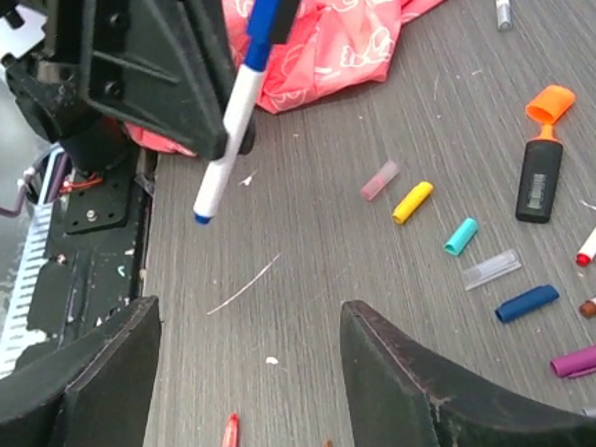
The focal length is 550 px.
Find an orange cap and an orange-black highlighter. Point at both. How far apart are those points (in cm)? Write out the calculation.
Orange cap: at (555, 100), depth ≈ 45.8 cm
Orange-black highlighter: at (542, 162), depth ≈ 42.5 cm
Difference in the image plane ≈ 6.5 cm
Depth difference = 45.8 - 42.5 = 3.3 cm
Total distance = √(difference in the image plane² + depth difference²) = √(6.5² + 3.3²) = 7.3 cm
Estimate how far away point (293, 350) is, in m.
0.410
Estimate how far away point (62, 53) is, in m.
0.248
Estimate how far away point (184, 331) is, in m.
0.448
